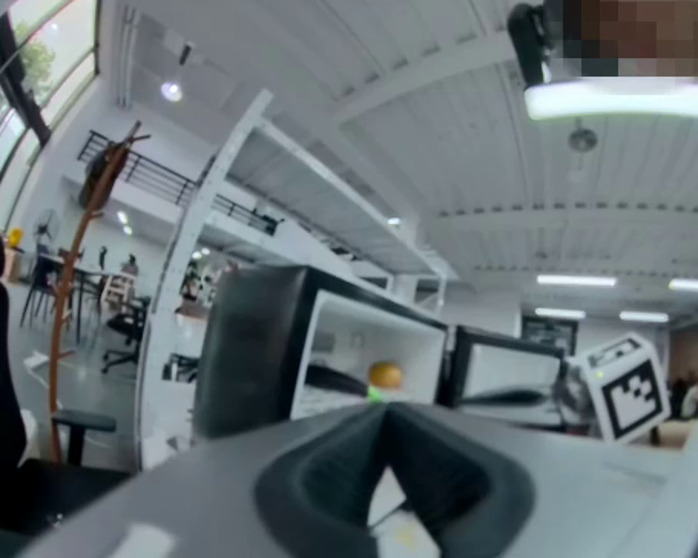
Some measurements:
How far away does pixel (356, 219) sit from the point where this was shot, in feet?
roughly 4.6 ft

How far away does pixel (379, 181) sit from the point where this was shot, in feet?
roughly 7.2 ft

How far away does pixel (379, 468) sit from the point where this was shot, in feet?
roughly 0.3 ft

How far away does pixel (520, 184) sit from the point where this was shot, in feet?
roughly 6.1 ft

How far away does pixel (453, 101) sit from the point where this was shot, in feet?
roughly 4.5 ft

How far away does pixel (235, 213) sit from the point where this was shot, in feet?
roughly 19.8 ft

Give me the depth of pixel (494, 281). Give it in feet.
roughly 14.0 ft

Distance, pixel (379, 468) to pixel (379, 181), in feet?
roughly 7.8 ft

